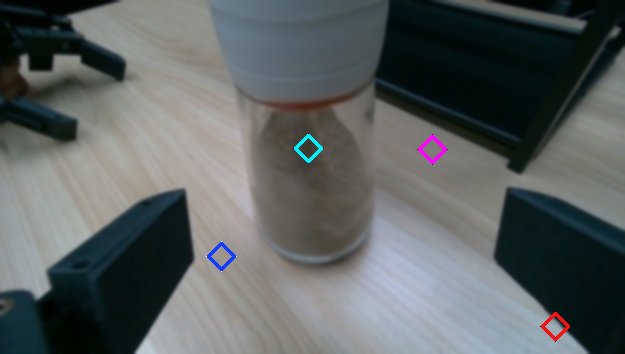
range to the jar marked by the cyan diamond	0.138 meters
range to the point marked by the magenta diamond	0.246 meters
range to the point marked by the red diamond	0.157 meters
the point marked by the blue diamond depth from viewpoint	0.191 meters
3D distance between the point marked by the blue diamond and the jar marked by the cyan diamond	0.095 meters
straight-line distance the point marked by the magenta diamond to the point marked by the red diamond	0.133 meters
